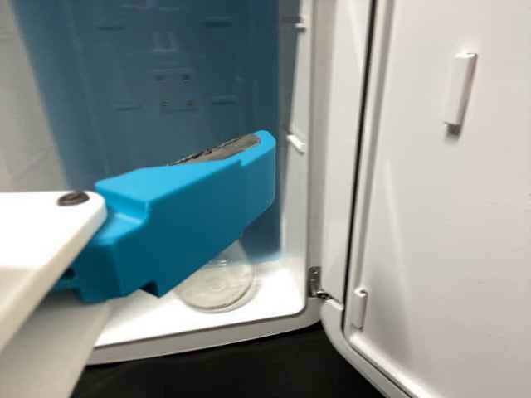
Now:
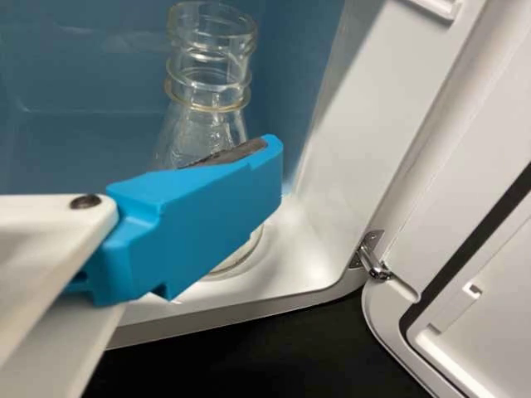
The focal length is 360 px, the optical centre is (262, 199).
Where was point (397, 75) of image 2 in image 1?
[298, 176]
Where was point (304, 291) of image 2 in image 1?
[282, 315]
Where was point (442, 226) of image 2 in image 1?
[336, 254]
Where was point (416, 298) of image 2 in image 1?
[341, 307]
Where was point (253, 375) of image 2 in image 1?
[247, 371]
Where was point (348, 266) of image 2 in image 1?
[308, 295]
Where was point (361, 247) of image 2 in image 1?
[310, 280]
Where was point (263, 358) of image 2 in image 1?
[256, 362]
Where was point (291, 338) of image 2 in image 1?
[277, 351]
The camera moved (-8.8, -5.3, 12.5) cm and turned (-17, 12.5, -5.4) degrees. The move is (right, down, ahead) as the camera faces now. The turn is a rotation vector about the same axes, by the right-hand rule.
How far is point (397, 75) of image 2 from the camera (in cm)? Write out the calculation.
Match in image 1: (298, 176)
Lens distortion: small
Corrected for the turn = (298, 176) rotated by (17, -12.5, 5.4) degrees = (226, 63)
Parallax in x = 226 − 397 = -171 px
Pixels from centre = 226 − 262 = -36 px
Depth = (focal length × move right − pixels from centre × move ahead) / parallax = (360 × (-8.8) − (-36) × 12.5) / (-171) = (-3168 − (-450)) / (-171) = -2718 / (-171) = 15.9 cm
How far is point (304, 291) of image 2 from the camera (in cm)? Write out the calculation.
Match in image 1: (282, 315)
Lens distortion: small
Corrected for the turn = (282, 315) rotated by (17, -12.5, 5.4) degrees = (198, 203)
Parallax in x = 198 − 304 = -106 px
Pixels from centre = 198 − 262 = -64 px
Depth = (focal length × move right − pixels from centre × move ahead) / parallax = (360 × (-8.8) − (-64) × 12.5) / (-106) = (-3168 − (-800)) / (-106) = -2368 / (-106) = 22.3 cm
